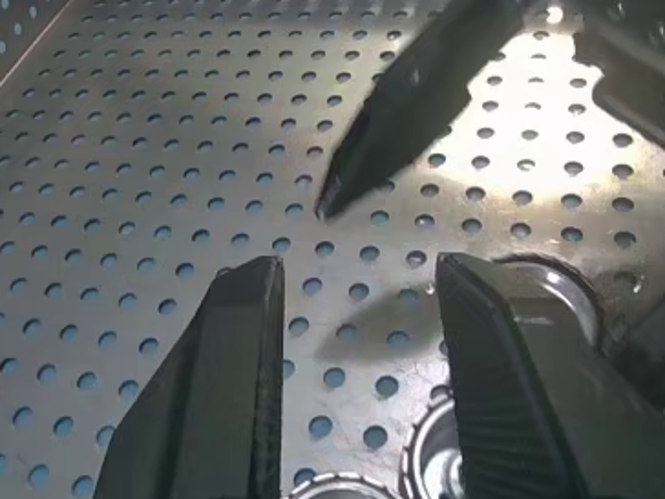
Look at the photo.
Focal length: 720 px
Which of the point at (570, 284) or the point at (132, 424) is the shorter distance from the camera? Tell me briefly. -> the point at (132, 424)
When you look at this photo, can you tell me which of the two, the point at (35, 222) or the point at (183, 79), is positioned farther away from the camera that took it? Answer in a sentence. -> The farther one is the point at (183, 79).
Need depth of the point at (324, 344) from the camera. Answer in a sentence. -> It's about 21.1 cm away.
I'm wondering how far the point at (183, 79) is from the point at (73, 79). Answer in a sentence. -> It comes to 5.7 cm.
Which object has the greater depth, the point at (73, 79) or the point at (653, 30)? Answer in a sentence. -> The point at (73, 79) is deeper.
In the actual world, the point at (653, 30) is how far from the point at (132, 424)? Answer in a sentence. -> They're about 12.8 cm apart.
